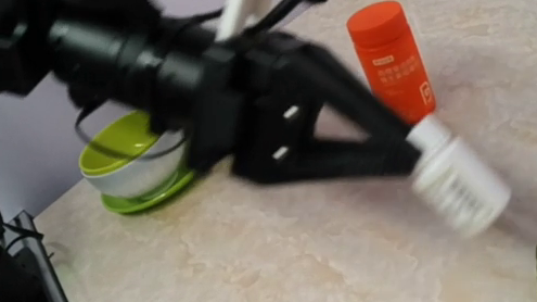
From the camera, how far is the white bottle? Roughly 25 centimetres from the viewpoint.
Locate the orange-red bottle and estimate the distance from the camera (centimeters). (391, 61), 47 centimetres
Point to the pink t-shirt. There isn't a pink t-shirt in this view.
